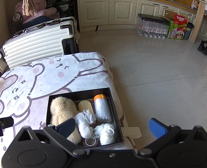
> Find the distance between the Tuborg carton at <178, 29> and the camera. Round it.
~1.17 meters.
> how far is it the white bundled cloth at <85, 121> to the floor at <164, 79>
Round it.
~0.67 meters.
> Work out how far the floor at <164, 79> is from the camera's viewpoint. Round it.
~0.73 meters.
> Let me know the depth of the white bundled cloth at <85, 121>. Round it.
~0.29 meters.
